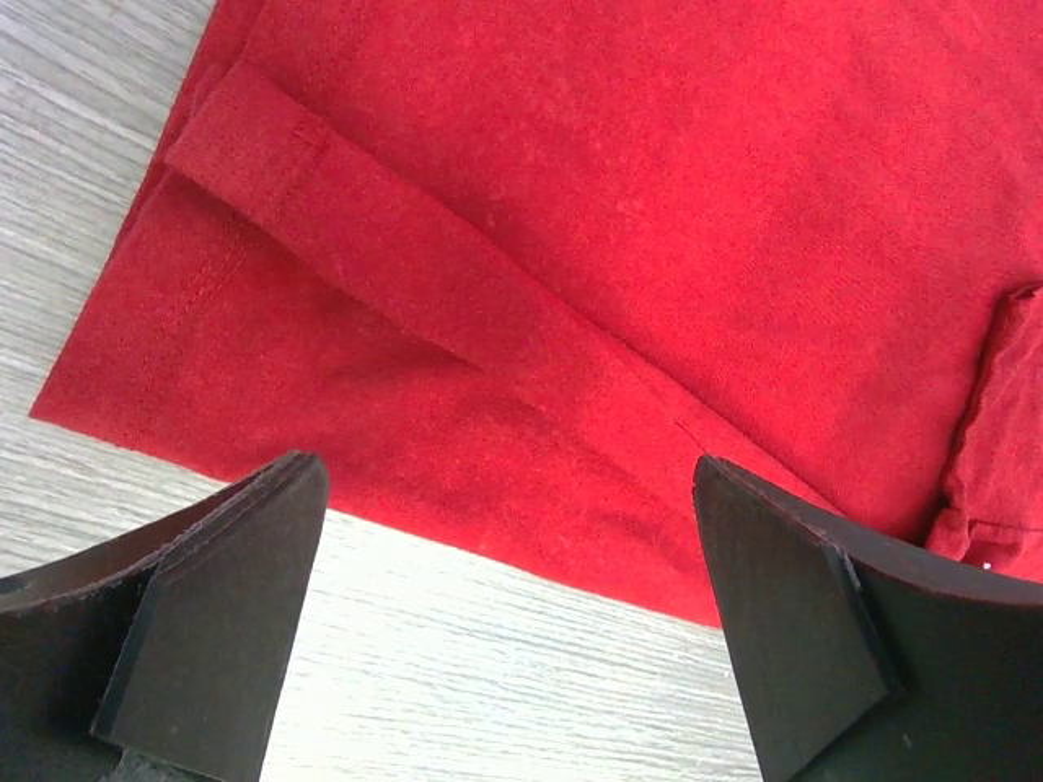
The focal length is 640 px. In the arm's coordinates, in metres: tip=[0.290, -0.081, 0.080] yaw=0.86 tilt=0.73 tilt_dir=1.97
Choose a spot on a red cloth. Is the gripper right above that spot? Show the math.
Red cloth: pixel (506, 256)
Going straight down, the gripper lands at: (438, 409)
Error right in the image: about 0.020 m
Error up in the image: about 0.047 m
Image right, in the arm's axes = (cos(yaw), sin(yaw)) = (cos(0.86), sin(0.86)) = (0.652, 0.758)
Image up, in the arm's axes = (-sin(yaw), cos(yaw)) = (-0.758, 0.652)
Move = error right * image right + error up * image up = 0.020 * (0.652, 0.758) + 0.047 * (-0.758, 0.652) = (-0.023, 0.046) m
Target = tip + move = (0.290, -0.081) + (-0.023, 0.046) = (0.267, -0.035) m
Length of the move = sqrt((-0.023)^2 + 0.046^2) = 0.051 m
Lined up (within 0.02 m)? 0.051 >= 0.02, so no
